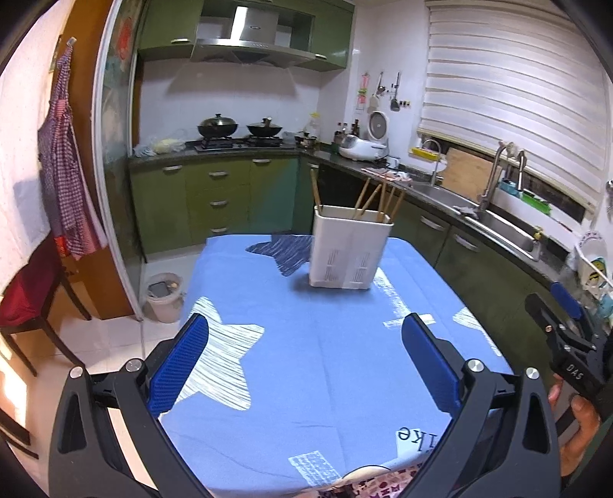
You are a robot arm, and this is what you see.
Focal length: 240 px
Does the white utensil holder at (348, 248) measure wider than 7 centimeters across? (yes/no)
yes
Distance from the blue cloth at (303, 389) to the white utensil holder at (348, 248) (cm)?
26.1
